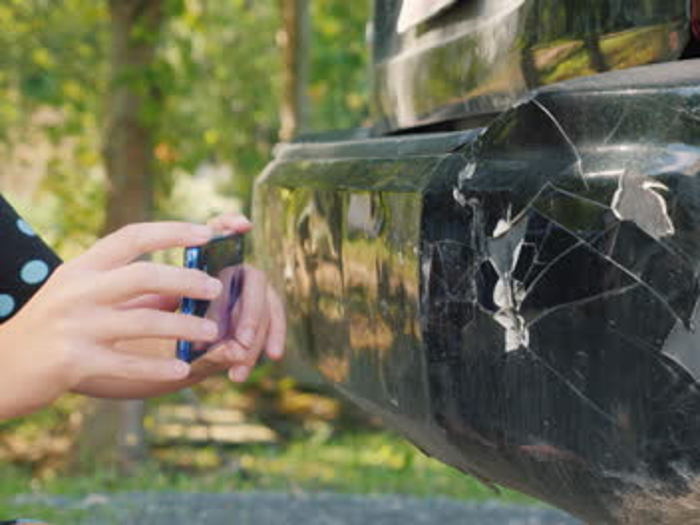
Q: Guess how far the smartphone is from the lens.
A: The z-distance from the camera to the smartphone is 1.025 meters.
